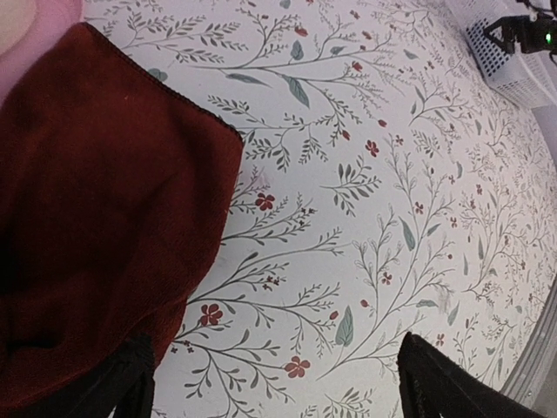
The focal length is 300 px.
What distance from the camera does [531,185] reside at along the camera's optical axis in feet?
1.436

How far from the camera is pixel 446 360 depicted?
0.069m

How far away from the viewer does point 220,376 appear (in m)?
0.175

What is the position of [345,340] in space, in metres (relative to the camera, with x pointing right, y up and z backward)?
(0.055, -0.108, -0.215)

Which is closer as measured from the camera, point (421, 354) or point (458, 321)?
point (421, 354)

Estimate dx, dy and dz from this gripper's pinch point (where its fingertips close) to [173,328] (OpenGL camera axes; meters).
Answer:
(-0.062, -0.023, -0.069)

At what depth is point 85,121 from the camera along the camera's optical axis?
175 mm

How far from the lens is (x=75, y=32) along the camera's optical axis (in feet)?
0.525

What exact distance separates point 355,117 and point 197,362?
0.835 ft

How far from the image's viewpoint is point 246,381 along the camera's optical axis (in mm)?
180

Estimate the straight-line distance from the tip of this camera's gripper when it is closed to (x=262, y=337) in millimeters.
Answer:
108

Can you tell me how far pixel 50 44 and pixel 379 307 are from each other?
363mm

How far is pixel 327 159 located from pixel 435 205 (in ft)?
0.465

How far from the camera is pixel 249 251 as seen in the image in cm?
20.6

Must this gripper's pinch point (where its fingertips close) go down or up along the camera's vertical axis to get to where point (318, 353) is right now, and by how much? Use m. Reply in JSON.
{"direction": "down", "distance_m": 0.061}

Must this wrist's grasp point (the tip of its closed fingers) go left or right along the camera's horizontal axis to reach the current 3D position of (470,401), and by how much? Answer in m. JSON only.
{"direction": "right", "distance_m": 0.047}

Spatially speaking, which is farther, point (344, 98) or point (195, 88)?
point (344, 98)

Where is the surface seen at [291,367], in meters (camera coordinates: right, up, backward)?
(0.012, -0.118, -0.194)

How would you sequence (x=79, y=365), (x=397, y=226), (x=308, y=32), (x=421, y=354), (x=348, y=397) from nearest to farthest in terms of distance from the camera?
(x=421, y=354)
(x=79, y=365)
(x=348, y=397)
(x=397, y=226)
(x=308, y=32)

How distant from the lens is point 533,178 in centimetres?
45.3

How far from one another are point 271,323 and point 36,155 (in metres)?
0.198

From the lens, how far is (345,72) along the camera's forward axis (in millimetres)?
292

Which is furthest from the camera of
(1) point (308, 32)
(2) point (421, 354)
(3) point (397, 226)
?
(1) point (308, 32)

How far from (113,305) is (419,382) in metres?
0.152

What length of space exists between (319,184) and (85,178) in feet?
0.582

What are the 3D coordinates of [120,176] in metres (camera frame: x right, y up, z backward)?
(-0.102, 0.018, -0.176)

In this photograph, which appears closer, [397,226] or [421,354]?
[421,354]
